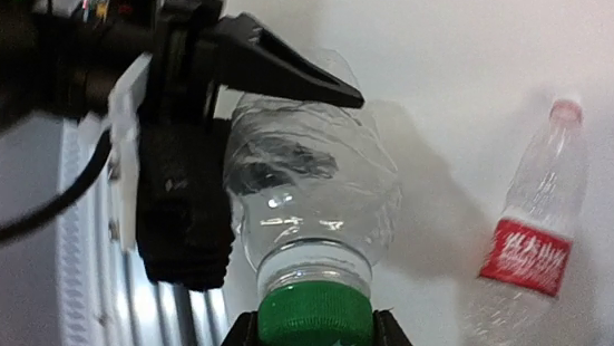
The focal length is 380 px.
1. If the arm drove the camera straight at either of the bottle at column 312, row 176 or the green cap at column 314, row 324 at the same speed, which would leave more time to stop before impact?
the bottle
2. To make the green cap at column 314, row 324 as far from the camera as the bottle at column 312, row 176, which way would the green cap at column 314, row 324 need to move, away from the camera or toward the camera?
away from the camera
